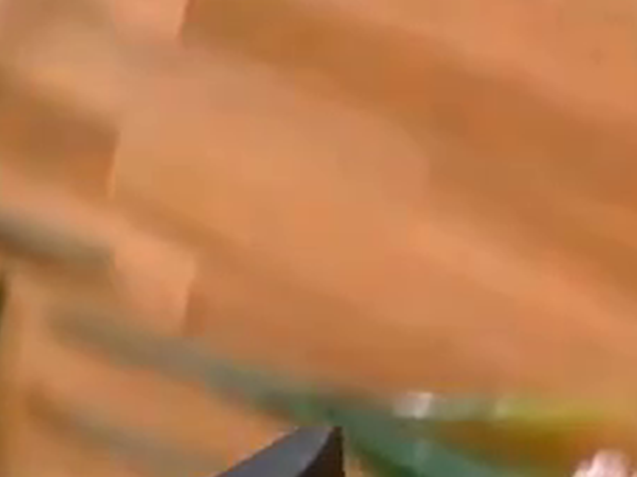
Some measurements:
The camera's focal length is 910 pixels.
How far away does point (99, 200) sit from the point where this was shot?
Roughly 0.436m from the viewpoint.
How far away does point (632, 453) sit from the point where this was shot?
Roughly 0.340m from the viewpoint.
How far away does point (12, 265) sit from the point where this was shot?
Roughly 0.466m from the viewpoint.
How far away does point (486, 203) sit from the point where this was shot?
Roughly 0.351m from the viewpoint.
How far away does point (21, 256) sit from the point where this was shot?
Roughly 0.463m from the viewpoint.
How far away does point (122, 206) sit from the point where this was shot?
Roughly 0.431m from the viewpoint.
